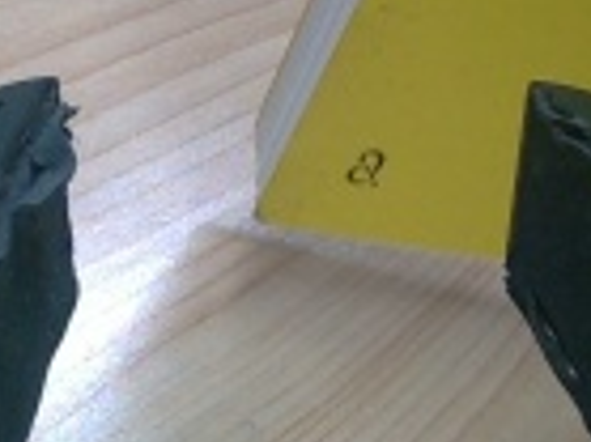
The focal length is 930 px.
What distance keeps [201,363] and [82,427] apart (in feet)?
0.09

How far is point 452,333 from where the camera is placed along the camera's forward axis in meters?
0.20

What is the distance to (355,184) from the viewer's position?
18.4 centimetres

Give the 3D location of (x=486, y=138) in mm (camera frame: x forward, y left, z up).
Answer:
(177, -36, 16)

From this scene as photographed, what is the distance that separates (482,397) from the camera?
0.645ft

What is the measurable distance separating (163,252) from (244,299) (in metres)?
0.02

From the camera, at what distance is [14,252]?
85 mm

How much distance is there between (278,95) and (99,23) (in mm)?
63

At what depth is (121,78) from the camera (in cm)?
21.4

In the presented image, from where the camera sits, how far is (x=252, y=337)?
0.604 feet

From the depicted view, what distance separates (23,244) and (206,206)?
11.3 centimetres

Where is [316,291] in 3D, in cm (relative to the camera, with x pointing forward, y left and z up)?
(19.7, -0.4, -1.5)

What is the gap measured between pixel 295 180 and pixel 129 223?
36 millimetres

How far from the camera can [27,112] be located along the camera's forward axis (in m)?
0.10

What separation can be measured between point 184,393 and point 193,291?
2.3 cm

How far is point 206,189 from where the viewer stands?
0.20 metres

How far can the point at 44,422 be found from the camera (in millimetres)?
157

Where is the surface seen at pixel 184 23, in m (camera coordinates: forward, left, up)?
(0.235, 0.029, 0.051)
